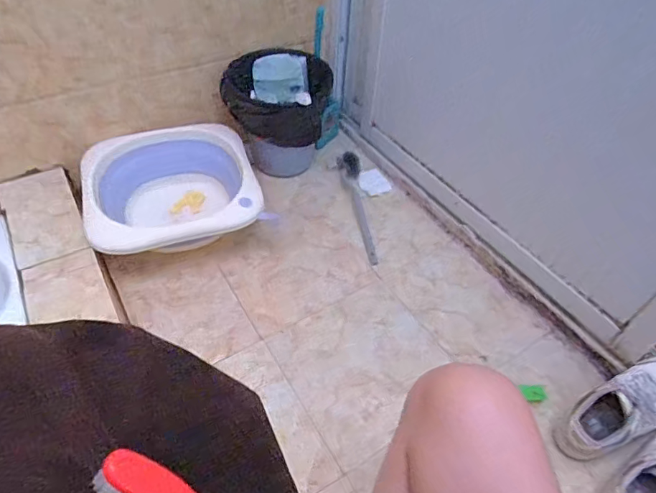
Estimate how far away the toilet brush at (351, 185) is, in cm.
113.3
